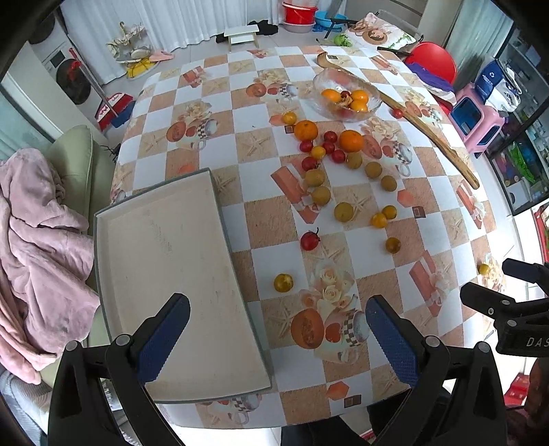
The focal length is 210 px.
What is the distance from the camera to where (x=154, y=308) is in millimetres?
245

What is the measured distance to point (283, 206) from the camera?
0.287m

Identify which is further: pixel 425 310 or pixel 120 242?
pixel 120 242

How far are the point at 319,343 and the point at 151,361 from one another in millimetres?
224

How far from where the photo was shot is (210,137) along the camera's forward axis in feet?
1.058

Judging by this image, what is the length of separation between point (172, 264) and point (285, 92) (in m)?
0.369

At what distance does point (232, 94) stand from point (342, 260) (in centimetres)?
37.0

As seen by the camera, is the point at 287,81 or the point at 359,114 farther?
the point at 287,81

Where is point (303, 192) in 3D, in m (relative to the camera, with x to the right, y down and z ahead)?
(0.038, -0.058, 0.292)

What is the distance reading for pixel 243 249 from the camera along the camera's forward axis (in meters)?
0.273

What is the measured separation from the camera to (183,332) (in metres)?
0.239

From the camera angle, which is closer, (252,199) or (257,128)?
(252,199)

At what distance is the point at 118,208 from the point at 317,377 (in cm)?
37.8

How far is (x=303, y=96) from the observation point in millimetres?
346

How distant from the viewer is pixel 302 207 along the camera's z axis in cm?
28.6

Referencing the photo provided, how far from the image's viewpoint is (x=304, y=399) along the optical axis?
0.219 m

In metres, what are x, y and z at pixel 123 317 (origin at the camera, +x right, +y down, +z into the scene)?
(-0.228, 0.124, 0.237)

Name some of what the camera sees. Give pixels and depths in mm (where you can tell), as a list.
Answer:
- red chair [433,60]
- empty beige tray [164,274]: 257 mm
- glass bowl [346,93]
- green chair [76,166]
